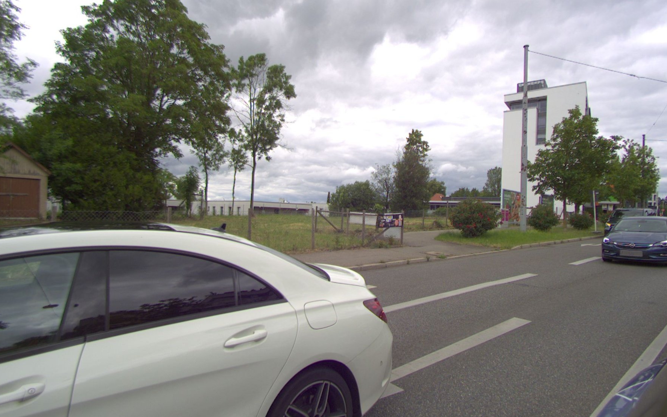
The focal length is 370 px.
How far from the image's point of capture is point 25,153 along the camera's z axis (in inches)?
739

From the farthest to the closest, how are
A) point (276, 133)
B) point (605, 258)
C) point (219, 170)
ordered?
point (219, 170), point (276, 133), point (605, 258)

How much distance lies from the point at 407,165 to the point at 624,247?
48.2 m

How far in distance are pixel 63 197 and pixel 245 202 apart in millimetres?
39586

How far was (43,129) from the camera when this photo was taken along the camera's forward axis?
64.8 ft

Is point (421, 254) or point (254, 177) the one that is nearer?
point (421, 254)

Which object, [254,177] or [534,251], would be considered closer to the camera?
[534,251]

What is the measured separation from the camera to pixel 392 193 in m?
59.7

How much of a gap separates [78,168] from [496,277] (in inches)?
830

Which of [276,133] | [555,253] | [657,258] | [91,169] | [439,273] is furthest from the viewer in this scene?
[276,133]

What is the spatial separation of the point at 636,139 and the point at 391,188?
31.0 metres

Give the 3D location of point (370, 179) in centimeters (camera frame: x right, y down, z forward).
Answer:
(572, -434, 5794)

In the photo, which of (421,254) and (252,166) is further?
(252,166)

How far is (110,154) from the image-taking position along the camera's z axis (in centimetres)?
2149

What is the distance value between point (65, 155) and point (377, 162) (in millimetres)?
45759

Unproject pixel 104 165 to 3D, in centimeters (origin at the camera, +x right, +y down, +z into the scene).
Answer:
(-1320, -241, 2128)

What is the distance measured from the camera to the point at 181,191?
2710 cm

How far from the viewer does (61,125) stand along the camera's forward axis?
20274 millimetres

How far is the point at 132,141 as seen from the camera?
24175mm

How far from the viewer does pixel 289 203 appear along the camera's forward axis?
64508mm

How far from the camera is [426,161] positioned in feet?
216

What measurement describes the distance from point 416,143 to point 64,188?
56.2 metres

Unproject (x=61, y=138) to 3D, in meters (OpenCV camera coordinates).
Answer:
(-14.90, -3.67, 20.22)
